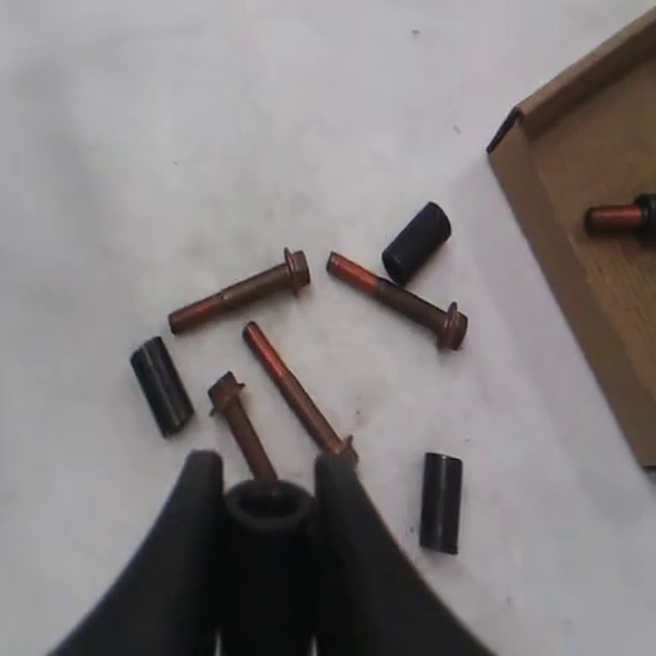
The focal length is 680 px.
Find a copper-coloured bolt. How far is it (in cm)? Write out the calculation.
Pixel: (319, 428)
Edges: (243, 331), (353, 463)
Size in pixels = √((353 - 243)² + (463 - 331)²) = 172 px
Real size ≈ 7.5 cm
Depth = focal length · real size / size in pixels = 680 · 7.5 / 172 = 29.7 cm
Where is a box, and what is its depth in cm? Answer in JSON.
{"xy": [615, 131], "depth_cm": 31.9}
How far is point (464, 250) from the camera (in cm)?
31.4
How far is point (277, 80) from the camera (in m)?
0.328
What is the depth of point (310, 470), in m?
0.299
